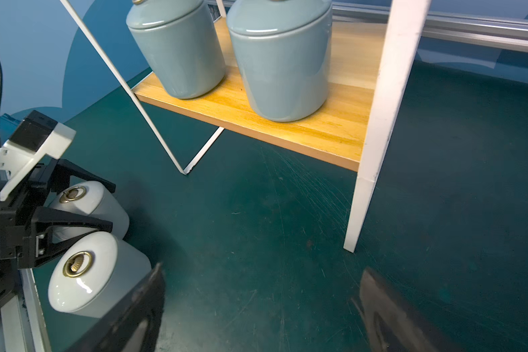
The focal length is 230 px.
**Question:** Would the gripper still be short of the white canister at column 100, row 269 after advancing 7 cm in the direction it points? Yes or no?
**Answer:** yes

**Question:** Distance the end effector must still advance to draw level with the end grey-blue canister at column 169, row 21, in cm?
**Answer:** 16.0 cm

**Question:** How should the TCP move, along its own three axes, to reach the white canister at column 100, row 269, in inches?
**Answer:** left 6.6 in, down 4.7 in, forward 3.9 in

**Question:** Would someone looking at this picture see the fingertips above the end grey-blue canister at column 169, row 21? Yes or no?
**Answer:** no

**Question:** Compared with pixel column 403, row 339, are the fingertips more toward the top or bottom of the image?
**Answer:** top

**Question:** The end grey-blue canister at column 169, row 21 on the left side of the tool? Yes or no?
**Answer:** yes

